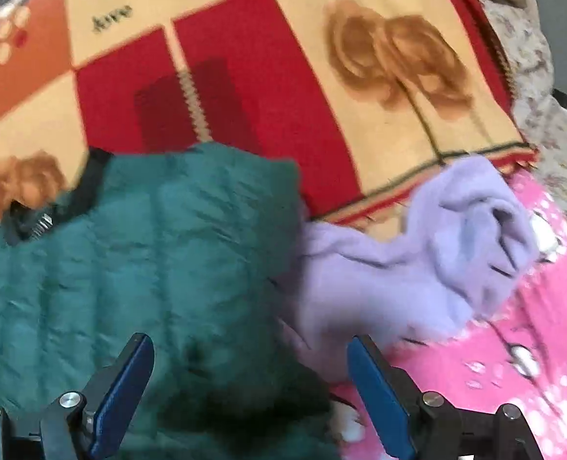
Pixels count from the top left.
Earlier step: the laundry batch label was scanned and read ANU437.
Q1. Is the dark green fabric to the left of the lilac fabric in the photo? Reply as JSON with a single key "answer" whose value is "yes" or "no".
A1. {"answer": "yes"}

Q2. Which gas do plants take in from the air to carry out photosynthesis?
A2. Plants take in carbon dioxide for photosynthesis.

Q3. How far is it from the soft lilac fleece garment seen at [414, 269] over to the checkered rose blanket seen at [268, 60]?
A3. Around 270mm

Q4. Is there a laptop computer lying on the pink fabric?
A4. No, there is no laptop on the pink fabric.

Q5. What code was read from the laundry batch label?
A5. The laundry batch label read ANU437.

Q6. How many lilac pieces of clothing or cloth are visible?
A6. There is one lilac piece of cloth visible.

